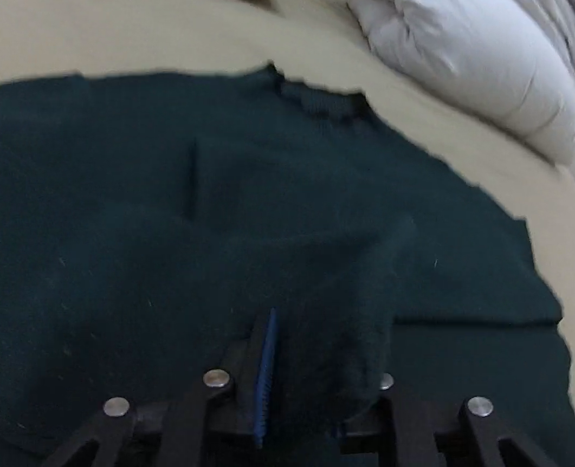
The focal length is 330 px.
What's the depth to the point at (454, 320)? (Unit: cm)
roughly 19.7 centimeters
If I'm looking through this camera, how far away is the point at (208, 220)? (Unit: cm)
roughly 16.4 centimeters
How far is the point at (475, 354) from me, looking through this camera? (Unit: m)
roughly 0.188 meters
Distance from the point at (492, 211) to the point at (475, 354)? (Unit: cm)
roughly 18.8 centimeters
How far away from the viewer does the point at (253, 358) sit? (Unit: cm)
roughly 9.0 centimeters
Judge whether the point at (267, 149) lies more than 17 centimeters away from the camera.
yes
